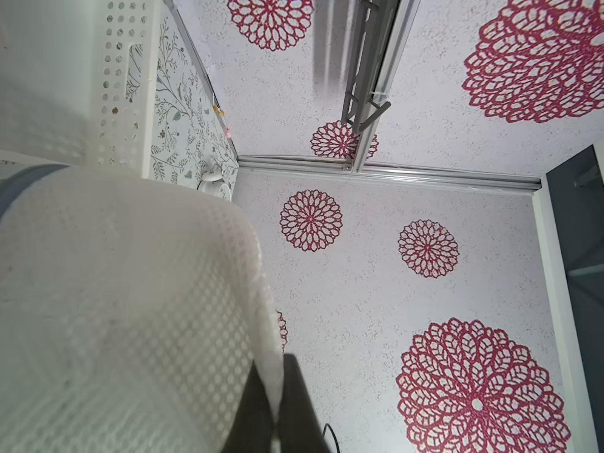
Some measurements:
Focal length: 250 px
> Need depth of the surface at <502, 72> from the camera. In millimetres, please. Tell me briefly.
The surface at <502, 72> appears at a camera distance of 502 mm.
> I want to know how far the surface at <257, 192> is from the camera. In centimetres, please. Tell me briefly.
The depth of the surface at <257, 192> is 81.0 cm.
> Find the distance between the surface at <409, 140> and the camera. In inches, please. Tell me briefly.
The range from the camera to the surface at <409, 140> is 27.0 in.
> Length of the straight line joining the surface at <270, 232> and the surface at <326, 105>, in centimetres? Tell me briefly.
Measured in 3D, the distance from the surface at <270, 232> to the surface at <326, 105> is 37.0 cm.
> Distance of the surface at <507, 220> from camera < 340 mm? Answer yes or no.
no
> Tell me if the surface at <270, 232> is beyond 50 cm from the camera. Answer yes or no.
yes
